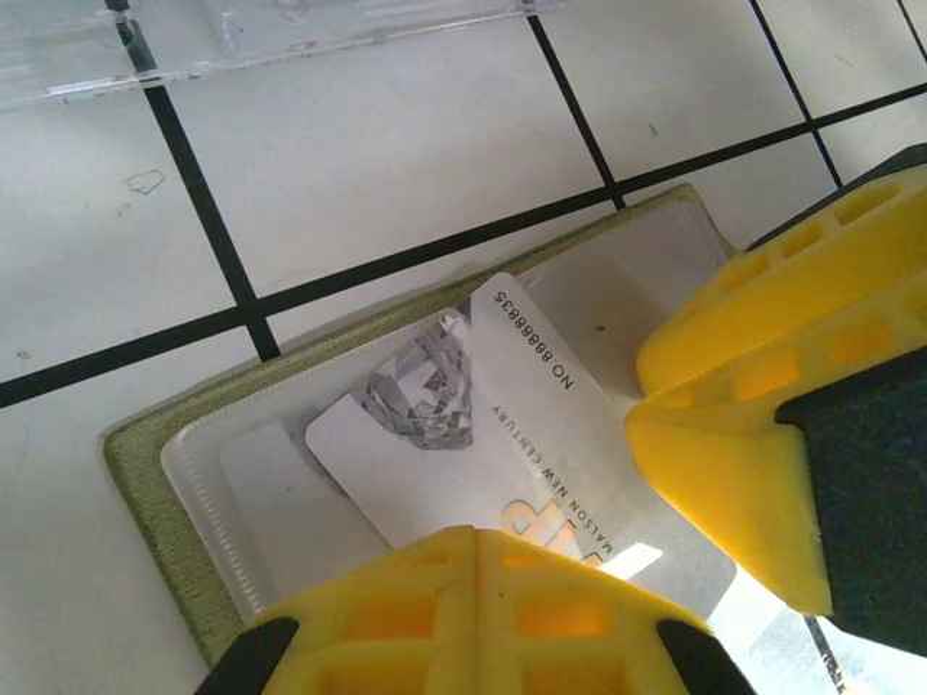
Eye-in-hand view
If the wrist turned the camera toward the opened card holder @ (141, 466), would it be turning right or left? Left.
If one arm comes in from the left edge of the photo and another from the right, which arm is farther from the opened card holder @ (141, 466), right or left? Right.
